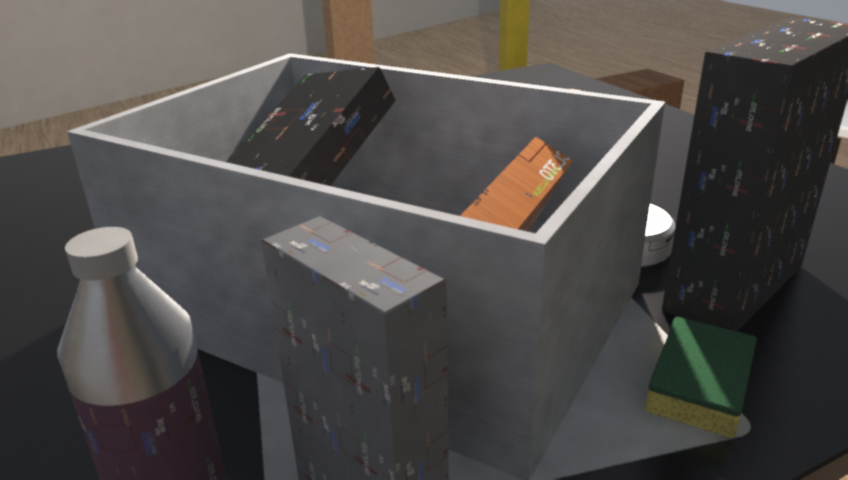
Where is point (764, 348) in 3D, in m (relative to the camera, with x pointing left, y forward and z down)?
(-0.268, 0.544, 0.085)

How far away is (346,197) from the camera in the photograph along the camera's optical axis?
0.405 m

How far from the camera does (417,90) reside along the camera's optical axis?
64.8cm

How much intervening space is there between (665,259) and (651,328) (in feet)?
0.367

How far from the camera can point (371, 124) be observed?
0.595 meters

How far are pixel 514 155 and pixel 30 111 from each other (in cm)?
332.7

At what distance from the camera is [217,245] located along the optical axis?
0.488m

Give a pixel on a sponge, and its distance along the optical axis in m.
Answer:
(702, 376), 0.476 m

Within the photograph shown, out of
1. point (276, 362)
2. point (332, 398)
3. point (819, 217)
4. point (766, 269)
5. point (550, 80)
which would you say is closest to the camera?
point (332, 398)

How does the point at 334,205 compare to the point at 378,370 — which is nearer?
the point at 378,370

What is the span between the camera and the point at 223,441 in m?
0.470

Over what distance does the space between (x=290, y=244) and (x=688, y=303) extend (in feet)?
1.212

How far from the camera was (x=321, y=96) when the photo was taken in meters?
0.600

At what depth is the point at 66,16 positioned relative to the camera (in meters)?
3.251

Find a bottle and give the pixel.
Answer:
(134, 369)

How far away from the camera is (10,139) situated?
3.080 meters

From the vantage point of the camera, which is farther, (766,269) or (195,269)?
(766,269)

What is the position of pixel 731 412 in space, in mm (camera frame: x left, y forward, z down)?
(-200, 449, 112)
